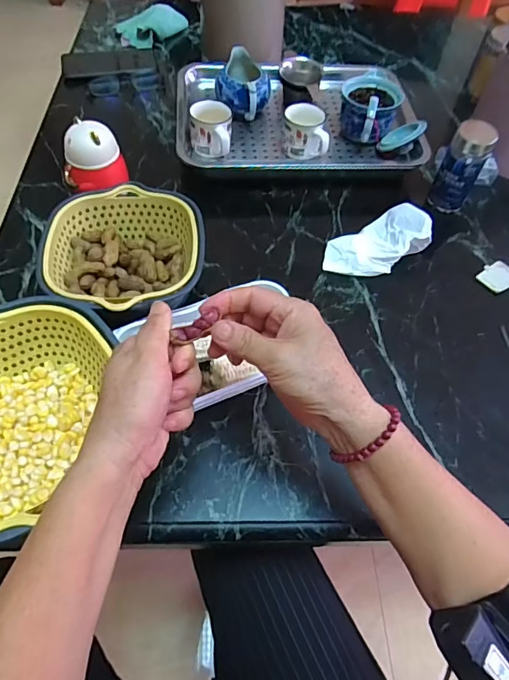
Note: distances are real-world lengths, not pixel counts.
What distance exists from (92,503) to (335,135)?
63.6cm

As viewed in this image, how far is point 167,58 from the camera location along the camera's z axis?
33.84 inches

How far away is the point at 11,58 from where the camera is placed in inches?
83.11

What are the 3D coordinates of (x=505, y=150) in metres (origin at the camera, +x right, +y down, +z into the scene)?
(0.376, -0.283, 0.694)

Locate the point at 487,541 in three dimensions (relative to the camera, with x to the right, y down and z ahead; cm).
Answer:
(15.5, 13.4, 30.8)

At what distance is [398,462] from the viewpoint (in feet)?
1.011

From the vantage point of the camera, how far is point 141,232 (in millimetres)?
551

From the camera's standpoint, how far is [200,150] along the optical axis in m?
0.637

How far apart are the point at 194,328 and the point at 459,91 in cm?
81.2

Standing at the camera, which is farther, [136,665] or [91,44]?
[91,44]

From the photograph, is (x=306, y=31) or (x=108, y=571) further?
(x=306, y=31)

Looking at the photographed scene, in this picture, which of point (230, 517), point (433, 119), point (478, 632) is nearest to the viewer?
point (478, 632)

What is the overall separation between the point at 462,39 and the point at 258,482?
3.272 feet

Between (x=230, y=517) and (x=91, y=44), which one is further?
(x=91, y=44)

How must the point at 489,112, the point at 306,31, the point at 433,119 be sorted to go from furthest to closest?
the point at 306,31
the point at 433,119
the point at 489,112

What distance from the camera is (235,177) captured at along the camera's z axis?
66.9 centimetres

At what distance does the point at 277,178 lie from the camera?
0.672m

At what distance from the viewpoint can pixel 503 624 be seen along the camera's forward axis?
29.5cm

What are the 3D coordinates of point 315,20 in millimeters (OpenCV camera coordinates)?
(127, -670, 972)

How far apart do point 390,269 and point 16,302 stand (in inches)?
16.44

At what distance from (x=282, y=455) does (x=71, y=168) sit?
1.415 feet

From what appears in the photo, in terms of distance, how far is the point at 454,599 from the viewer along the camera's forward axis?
1.009ft

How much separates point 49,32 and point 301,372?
252.7 cm
